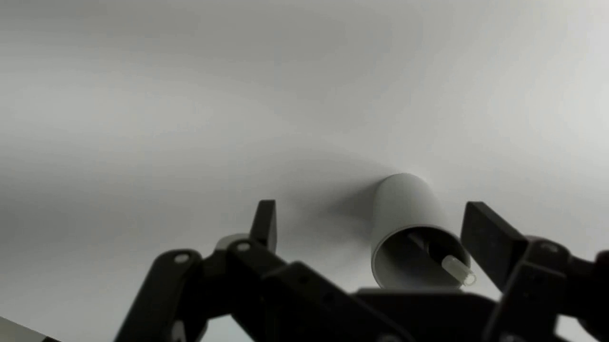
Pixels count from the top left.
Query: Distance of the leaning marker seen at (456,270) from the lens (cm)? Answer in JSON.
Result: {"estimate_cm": 31.3}
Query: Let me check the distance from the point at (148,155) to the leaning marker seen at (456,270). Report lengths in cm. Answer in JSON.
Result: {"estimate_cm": 38.6}
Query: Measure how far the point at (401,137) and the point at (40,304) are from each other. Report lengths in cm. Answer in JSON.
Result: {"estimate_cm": 66.2}
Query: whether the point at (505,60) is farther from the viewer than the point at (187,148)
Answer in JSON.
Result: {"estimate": false}
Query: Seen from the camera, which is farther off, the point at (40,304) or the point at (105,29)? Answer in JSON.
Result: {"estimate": "point at (40,304)"}
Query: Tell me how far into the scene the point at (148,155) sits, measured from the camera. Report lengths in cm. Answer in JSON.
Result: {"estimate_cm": 45.6}
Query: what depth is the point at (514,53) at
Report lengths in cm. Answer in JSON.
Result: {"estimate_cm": 35.3}
